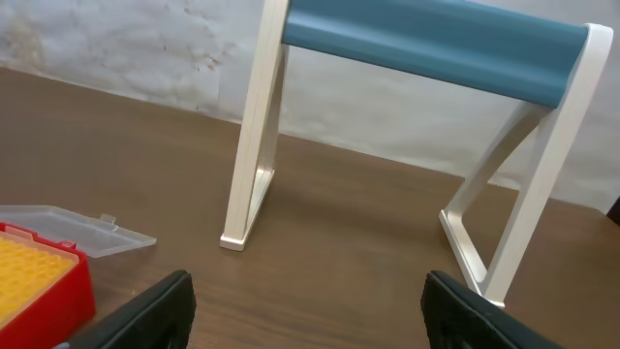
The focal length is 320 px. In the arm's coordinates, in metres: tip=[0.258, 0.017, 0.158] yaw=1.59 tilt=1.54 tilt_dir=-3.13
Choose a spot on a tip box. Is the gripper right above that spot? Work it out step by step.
Tip box: at (39, 276)
Where the gripper would land: below the image
Error right in the image ≈ -0.158 m
Error up in the image ≈ 0.076 m
Image right, in the arm's axes = (cos(yaw), sin(yaw)) = (cos(1.59), sin(1.59)) = (-0.019, 1.000)
Image up, in the arm's axes = (-sin(yaw), cos(yaw)) = (-1.000, -0.019)
Move = error right × image right + error up × image up = -0.158 × (-0.019, 1.000) + 0.076 × (-1.000, -0.019) = (-0.073, -0.159) m
New position = tip + move = (0.258, 0.017) + (-0.073, -0.159) = (0.185, -0.142) m
Length of the move = √((-0.073)² + (-0.159)²) = 0.175 m
Lined up (within 0.02 m)? 0.175 ≥ 0.02, so no
